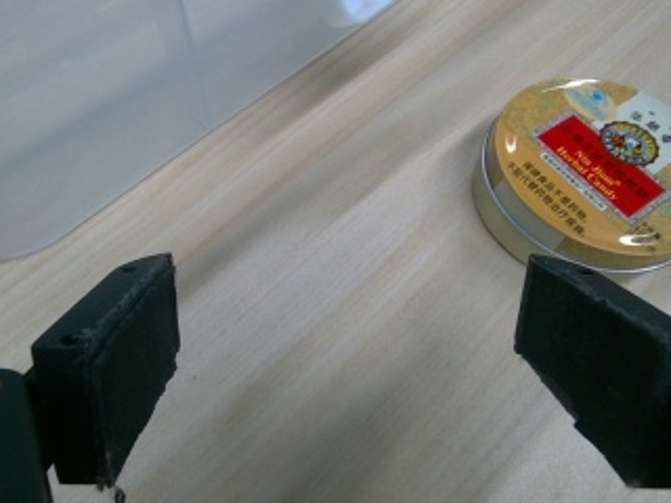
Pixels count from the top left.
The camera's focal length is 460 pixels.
Prompt: How much farther from the viewer is the point at (42,38) than the point at (397,367)? A rough figure will do. Reply in plain English.
Response: Around 52 mm, I think.

Prompt: How far is the point at (491,97) beyond the point at (160,229) as seen from the camera? A rough figure will do. Reply in plain English.
Response: Estimated 37 mm.

Prompt: How far away from the viewer does the point at (229,413) sit? A rough figure will do. Reply in plain English.
Response: I'd say 128 mm.

Prompt: What's the camera depth reading for the point at (202,193)? A rough figure will do. Reply in plain English.
Response: I'd estimate 159 mm.

Prompt: How far is the point at (395,239) from me, looking through this camera? A rough figure will do. Reply in plain English.
Response: Depth: 156 mm.

Prompt: What distance is there between the point at (160,229) and the point at (202,193)? A rough figure will do. Reply in plain English.
Response: Close to 19 mm.

